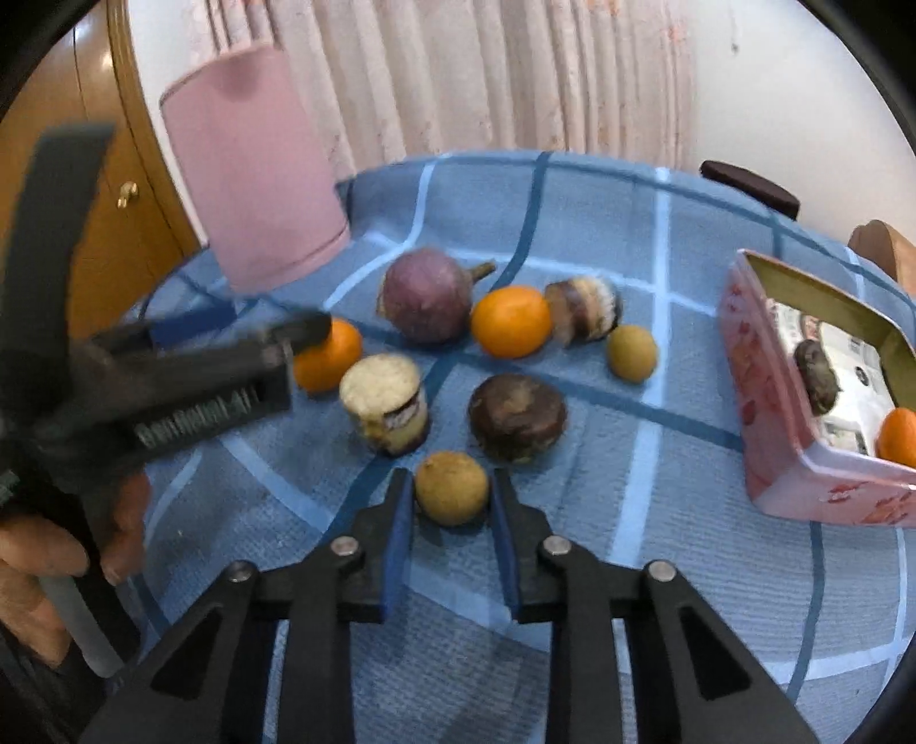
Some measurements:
How wide does the orange at (510,321) measure?
0.04 m
What's the camera depth reading for the orange at (510,321)?
0.16 m
Does the tan round fruit at (453,486) stretch wider than 0.055 m? Return a boolean.
False
Camera distance of the tan round fruit at (453,486)?
0.11 m
